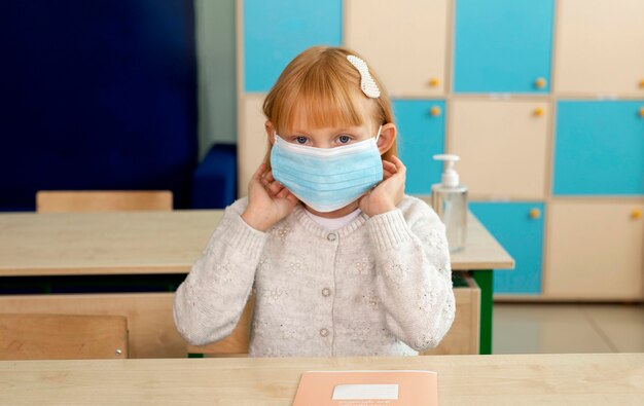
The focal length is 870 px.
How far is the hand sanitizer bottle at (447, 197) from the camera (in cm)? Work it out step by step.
Endpoints: (451, 154), (451, 252)
Physical size ≈ 25.6 cm
Size in pixels = 252 - 154 = 98 px
Distance = focal length * physical size / size in pixels = 870 * 25.6 / 98 = 227.3 cm
